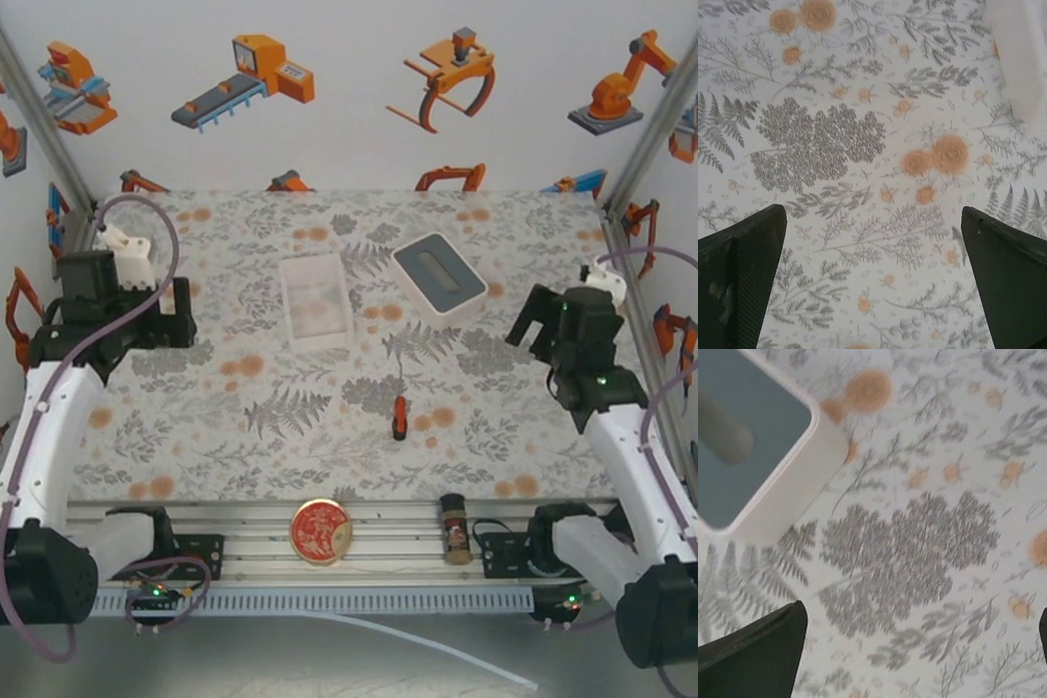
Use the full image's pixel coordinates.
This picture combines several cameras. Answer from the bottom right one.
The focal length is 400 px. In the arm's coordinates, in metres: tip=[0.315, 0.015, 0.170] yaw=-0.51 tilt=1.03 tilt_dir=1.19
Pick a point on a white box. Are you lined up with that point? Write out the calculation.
White box: at (720, 431)
Going straight down, the gripper lands at: (971, 617)
Error right in the image: about -0.181 m
Error up in the image: about 0.139 m
Image right, in the arm's axes = (cos(yaw), sin(yaw)) = (cos(-0.51), sin(-0.51)) = (0.873, -0.488)
Image up, in the arm's axes = (-sin(yaw), cos(yaw)) = (0.488, 0.873)
Move = error right * image right + error up * image up = -0.181 * (0.873, -0.488) + 0.139 * (0.488, 0.873) = (-0.090, 0.210) m
Goal = tip + move = (0.315, 0.015) + (-0.090, 0.210) = (0.225, 0.225) m
Distance to move = sqrt((-0.090)^2 + 0.210^2) = 0.228 m
Lined up (within 0.02 m)? 0.228 >= 0.02, so no
